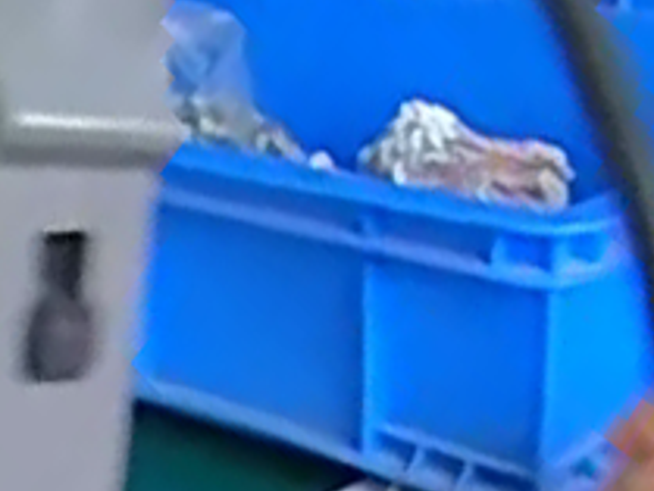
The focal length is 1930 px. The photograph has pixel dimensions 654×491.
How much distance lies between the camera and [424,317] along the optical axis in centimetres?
72.1

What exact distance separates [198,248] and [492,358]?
0.131m

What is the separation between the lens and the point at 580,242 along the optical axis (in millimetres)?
669

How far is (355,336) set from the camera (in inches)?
29.17

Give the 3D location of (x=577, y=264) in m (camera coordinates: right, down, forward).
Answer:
(0.086, 0.006, 0.675)

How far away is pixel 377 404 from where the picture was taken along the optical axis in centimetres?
74.7

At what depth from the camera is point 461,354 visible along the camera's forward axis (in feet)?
2.353

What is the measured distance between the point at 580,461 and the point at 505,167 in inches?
12.68

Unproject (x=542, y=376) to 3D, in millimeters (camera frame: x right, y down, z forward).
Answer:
(76, 47, 697)

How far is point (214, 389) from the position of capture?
0.788 metres

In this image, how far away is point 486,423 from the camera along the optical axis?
0.721 metres

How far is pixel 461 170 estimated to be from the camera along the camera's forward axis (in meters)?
1.021

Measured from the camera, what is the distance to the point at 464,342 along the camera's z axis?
71.3cm

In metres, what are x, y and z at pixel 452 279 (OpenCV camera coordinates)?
(0.045, 0.012, 0.702)

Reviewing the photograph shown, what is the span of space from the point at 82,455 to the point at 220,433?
632 mm

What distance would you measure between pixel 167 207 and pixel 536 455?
0.559ft
